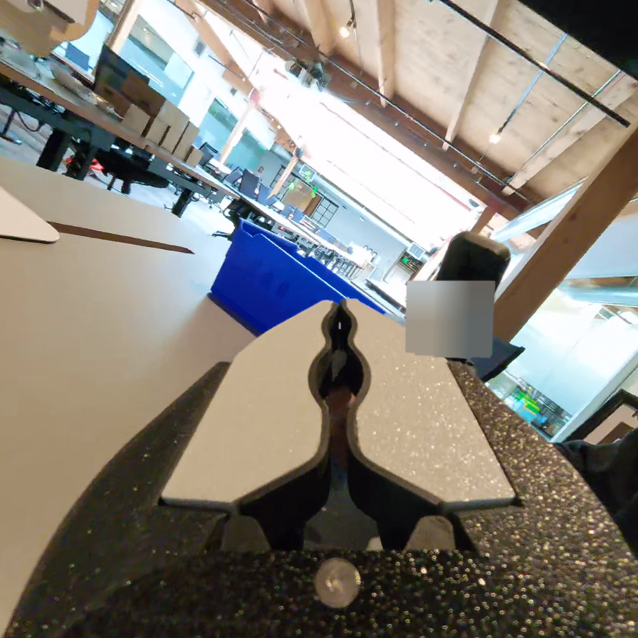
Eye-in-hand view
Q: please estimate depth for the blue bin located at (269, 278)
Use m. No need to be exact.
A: 0.5 m.
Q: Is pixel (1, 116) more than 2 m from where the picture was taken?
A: Yes.
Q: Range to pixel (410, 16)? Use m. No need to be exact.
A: 4.2 m.
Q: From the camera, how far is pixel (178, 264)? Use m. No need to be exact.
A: 0.5 m.
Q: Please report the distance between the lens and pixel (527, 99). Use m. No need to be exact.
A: 4.1 m.
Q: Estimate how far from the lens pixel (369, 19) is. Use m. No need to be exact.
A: 4.7 m.
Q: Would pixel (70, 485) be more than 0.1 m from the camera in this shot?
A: Yes.
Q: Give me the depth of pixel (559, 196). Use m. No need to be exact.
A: 3.8 m.
